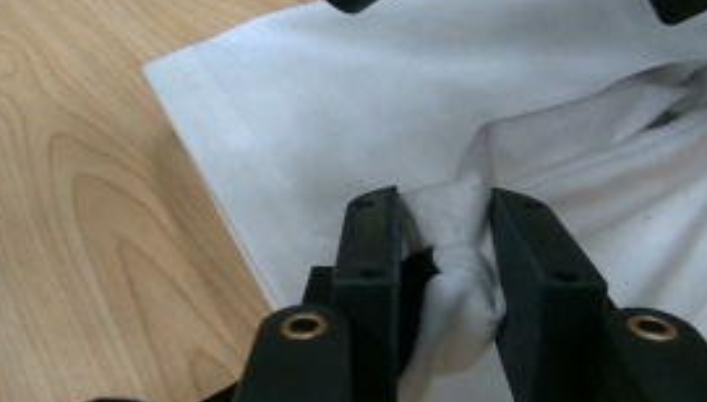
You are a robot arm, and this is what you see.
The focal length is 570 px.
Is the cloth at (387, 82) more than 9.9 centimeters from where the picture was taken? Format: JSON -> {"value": true}
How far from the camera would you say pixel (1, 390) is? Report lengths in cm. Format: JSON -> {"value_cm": 15.9}
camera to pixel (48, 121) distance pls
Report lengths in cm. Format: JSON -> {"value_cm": 22.9}
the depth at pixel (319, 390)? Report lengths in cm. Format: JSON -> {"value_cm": 6.0}
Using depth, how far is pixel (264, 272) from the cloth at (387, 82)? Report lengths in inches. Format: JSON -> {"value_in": 3.4}
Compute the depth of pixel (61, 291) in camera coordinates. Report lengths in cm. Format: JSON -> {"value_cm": 17.6}
